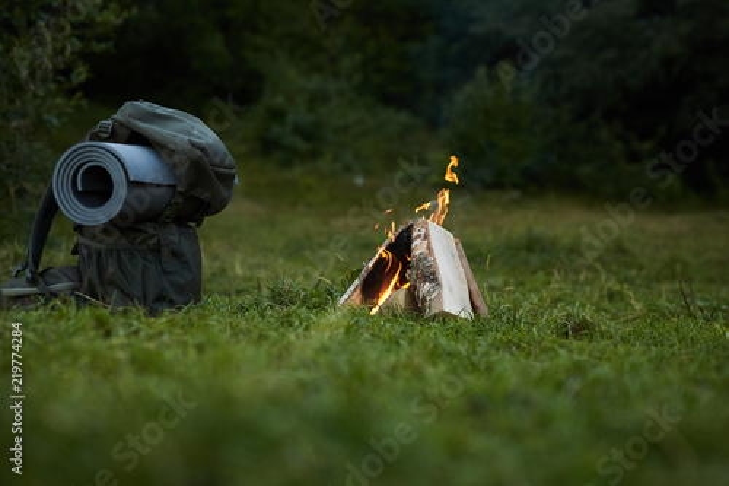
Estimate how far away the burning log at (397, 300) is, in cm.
386.6
